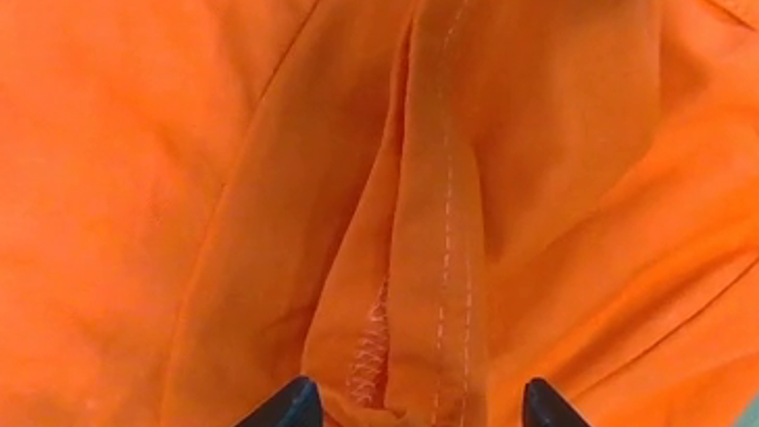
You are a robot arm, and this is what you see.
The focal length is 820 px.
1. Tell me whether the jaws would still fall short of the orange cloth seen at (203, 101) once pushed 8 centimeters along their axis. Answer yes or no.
No.
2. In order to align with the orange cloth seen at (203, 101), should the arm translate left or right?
left
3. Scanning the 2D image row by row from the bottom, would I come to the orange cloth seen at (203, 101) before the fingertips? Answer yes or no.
No.
